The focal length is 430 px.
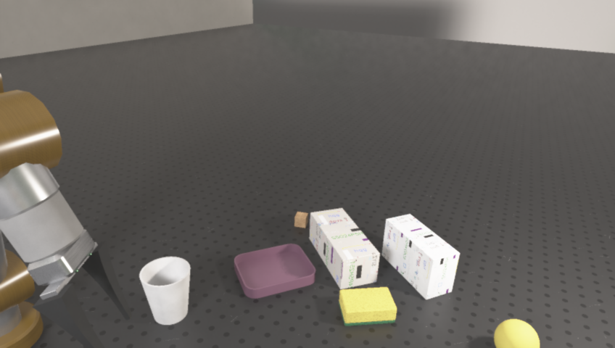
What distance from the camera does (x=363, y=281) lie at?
0.860 metres

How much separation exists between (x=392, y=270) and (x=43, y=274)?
0.658m

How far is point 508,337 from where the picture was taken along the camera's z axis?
0.676m

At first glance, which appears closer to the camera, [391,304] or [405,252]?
[391,304]

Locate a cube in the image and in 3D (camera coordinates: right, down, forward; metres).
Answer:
(301,220), at (-0.015, 0.113, 1.046)

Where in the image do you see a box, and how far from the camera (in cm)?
(420, 256), 82.5 cm

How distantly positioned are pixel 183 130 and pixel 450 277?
1.211 meters

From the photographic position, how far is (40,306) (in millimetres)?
442

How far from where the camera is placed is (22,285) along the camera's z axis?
0.673 m

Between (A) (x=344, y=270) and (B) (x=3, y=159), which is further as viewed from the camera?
(A) (x=344, y=270)

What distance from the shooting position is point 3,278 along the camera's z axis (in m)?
0.651

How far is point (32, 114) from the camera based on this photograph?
1.429ft

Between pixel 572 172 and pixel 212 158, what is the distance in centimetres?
120.1

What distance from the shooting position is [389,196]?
3.995 ft

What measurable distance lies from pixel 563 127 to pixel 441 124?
21.28 inches

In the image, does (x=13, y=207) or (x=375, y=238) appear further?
(x=375, y=238)

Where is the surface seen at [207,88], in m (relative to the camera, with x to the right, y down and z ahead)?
(-0.544, -0.461, 2.307)

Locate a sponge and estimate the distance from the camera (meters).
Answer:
[367,306], 0.759 meters

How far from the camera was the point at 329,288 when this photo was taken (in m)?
0.849

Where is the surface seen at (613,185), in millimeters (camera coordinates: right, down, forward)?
(955, 37, 1328)
